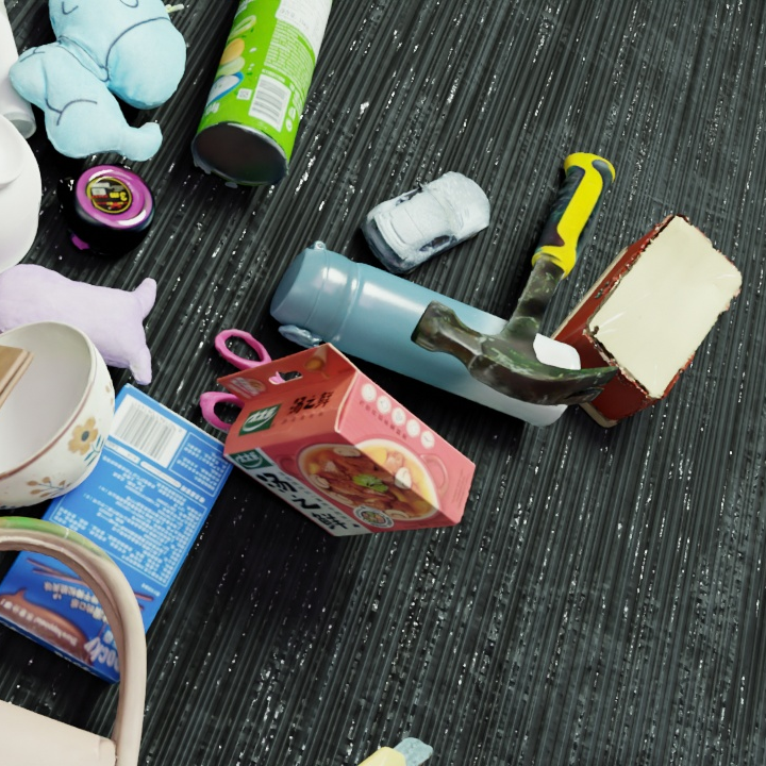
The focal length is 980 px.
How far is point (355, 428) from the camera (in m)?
0.560
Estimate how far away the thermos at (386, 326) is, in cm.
68.6
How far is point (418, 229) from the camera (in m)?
0.726
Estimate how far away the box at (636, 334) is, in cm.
76.5
